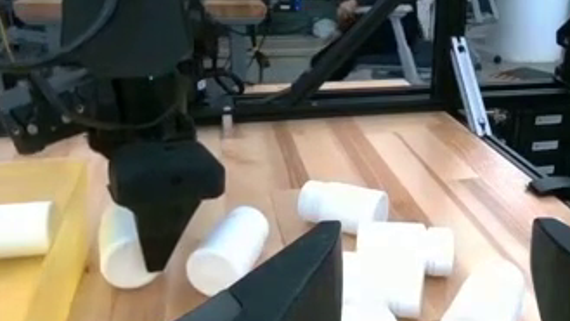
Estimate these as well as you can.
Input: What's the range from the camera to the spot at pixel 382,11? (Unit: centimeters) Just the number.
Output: 72.4
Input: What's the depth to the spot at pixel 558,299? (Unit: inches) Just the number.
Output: 3.4
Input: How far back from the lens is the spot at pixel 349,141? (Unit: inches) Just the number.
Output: 27.3
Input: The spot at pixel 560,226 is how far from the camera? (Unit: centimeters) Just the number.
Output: 9.3
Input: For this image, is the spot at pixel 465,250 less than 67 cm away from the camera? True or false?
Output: True.
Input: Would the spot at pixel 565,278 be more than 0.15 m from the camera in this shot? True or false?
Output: False.
